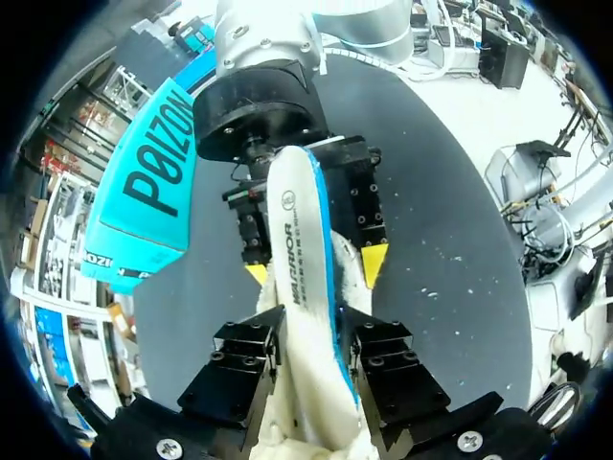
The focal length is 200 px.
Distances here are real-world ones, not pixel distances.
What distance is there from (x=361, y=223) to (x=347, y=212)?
5.7cm

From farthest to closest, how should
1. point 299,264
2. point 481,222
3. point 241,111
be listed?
point 481,222 → point 299,264 → point 241,111

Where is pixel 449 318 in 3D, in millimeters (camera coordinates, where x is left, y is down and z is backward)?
(-117, 71, -133)

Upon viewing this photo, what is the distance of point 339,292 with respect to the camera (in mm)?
126

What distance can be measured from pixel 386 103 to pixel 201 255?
1.083ft

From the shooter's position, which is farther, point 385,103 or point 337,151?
point 385,103

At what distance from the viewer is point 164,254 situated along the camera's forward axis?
246mm

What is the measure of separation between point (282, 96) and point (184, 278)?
286 millimetres

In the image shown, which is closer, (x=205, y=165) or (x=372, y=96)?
(x=372, y=96)

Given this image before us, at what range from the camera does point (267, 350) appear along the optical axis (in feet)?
0.24

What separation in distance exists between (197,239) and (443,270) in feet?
1.01

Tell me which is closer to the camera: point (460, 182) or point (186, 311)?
point (460, 182)

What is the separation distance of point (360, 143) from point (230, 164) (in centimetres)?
23.4

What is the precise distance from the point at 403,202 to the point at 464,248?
7.3cm

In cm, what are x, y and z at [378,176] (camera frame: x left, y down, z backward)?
(-6.8, -5.9, -19.3)

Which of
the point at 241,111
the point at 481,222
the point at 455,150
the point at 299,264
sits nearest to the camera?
the point at 241,111

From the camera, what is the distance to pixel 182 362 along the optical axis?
220 mm

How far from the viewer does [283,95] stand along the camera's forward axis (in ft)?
0.26

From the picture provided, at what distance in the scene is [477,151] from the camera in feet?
0.52

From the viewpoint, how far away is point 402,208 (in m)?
0.17

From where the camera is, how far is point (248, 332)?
3.10 inches

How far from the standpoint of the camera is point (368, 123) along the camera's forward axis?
217 mm

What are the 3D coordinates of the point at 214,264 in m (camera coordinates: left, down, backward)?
(0.127, 0.039, -0.240)
